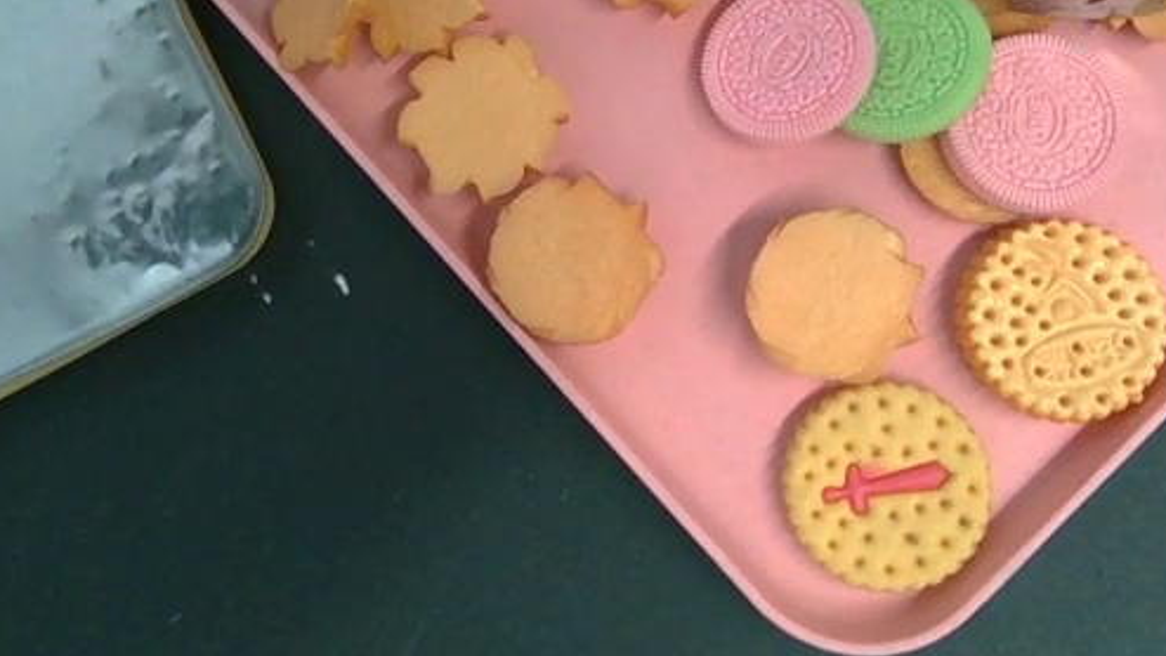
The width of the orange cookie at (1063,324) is two inches.
